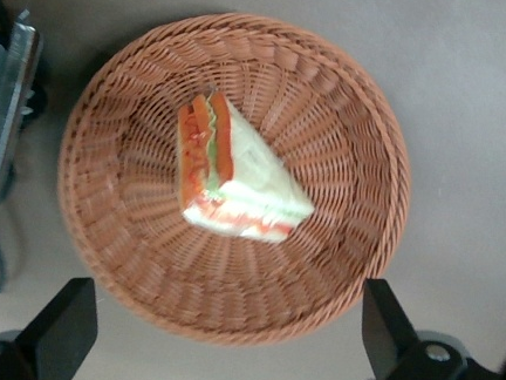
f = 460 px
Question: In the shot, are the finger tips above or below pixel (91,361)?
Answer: The finger tips appear above pixel (91,361) in the shot.

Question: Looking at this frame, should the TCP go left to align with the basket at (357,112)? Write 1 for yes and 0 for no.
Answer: 0

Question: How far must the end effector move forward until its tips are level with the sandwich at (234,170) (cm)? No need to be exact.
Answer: 14 centimeters forward.

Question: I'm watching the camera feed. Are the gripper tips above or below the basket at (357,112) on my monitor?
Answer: In the 2D image, the gripper tips are below the basket at (357,112).

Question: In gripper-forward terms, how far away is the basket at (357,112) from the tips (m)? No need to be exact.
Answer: Still 0.22 meters.

